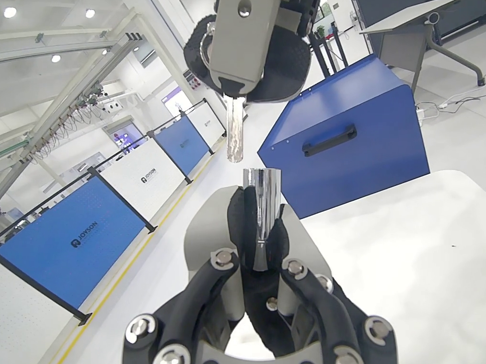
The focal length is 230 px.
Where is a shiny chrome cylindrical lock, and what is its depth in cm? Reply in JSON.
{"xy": [261, 213], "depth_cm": 11.0}
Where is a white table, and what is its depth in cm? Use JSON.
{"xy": [447, 265], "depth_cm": 36.6}
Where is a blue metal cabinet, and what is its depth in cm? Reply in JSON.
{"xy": [347, 141], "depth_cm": 59.5}
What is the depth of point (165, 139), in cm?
445.0
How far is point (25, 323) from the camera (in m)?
2.27
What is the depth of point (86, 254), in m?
2.82
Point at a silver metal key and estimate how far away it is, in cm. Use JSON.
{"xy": [235, 131], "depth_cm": 10.7}
